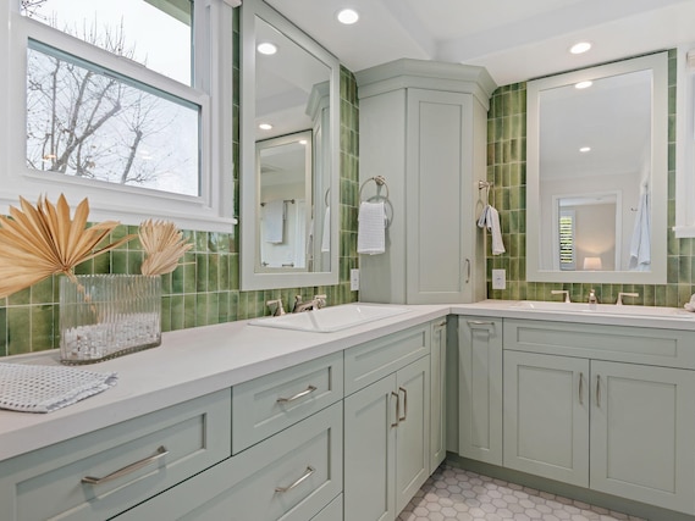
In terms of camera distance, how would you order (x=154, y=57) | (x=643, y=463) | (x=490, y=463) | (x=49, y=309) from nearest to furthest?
(x=49, y=309) < (x=154, y=57) < (x=643, y=463) < (x=490, y=463)

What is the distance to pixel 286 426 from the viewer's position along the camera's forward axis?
3.52 feet

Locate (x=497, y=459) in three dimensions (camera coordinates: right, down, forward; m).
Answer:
(0.81, 1.07, 2.11)

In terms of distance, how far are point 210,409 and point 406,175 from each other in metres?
1.89

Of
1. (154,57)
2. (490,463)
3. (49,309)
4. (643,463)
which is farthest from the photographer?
(490,463)

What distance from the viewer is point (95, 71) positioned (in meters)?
1.28

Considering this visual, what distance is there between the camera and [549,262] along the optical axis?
2558 mm

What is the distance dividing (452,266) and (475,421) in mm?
892

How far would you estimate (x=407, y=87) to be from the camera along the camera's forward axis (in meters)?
2.39

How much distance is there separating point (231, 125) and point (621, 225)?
7.45 feet

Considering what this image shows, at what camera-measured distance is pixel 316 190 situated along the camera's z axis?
2.22 metres

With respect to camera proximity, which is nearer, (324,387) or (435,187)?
(324,387)

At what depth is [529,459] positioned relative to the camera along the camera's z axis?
2.03 m

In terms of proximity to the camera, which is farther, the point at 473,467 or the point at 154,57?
the point at 473,467

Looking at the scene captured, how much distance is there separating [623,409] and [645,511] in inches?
19.0

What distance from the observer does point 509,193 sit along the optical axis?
8.83 ft

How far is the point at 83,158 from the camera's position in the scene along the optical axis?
1.23 meters

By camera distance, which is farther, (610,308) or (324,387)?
(610,308)

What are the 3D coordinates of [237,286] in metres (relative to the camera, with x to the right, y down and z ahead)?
(-0.47, 0.11, 1.70)

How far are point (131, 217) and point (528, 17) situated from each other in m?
2.32

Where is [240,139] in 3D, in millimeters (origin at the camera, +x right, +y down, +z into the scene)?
(-469, -528, 1724)

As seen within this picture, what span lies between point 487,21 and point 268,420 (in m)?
2.40

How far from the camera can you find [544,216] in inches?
101
